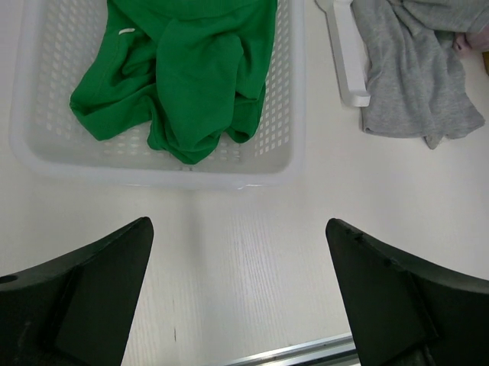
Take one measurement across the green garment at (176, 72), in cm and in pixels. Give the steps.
Real size ≈ 19.1 cm
Endpoints: (96, 60), (264, 87)
Size in the image = √((264 - 96)² + (87 - 60)²) = 170 px
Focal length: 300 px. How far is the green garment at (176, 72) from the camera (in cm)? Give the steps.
Distance from the camera = focal length · real size / size in the image = 300 · 19.1 / 170 = 33.7 cm
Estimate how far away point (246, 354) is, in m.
0.354
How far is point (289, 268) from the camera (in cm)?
38.1
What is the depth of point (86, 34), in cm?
34.3
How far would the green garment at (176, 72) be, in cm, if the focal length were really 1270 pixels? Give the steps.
Distance from the camera = focal length · real size / size in the image = 1270 · 19.1 / 170 = 142.7 cm
